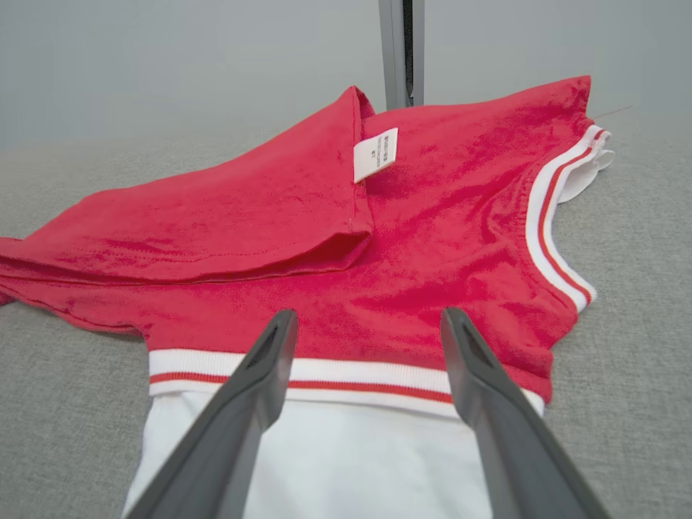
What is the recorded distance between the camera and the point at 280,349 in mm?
86

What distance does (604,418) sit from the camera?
0.124m

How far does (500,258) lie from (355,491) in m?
0.119

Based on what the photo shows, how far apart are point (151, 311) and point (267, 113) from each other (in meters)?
0.556

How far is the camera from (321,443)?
0.128 m

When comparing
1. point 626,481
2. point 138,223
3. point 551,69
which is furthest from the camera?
point 551,69

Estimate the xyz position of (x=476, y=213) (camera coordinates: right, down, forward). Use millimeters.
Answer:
(75, -27, 202)

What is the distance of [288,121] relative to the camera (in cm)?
65.4

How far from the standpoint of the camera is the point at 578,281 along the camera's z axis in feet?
0.527

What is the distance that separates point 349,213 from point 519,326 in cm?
10.0

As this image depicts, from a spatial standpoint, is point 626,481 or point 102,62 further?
point 102,62

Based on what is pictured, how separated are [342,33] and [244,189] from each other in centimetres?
44.7

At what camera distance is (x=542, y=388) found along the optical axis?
0.132 m

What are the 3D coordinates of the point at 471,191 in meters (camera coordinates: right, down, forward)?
(0.075, -0.041, 0.210)

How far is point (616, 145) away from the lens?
271mm

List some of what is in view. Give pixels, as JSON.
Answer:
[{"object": "striped band", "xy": [364, 383]}]

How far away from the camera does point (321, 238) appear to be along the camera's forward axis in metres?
0.181

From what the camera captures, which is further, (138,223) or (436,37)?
(436,37)
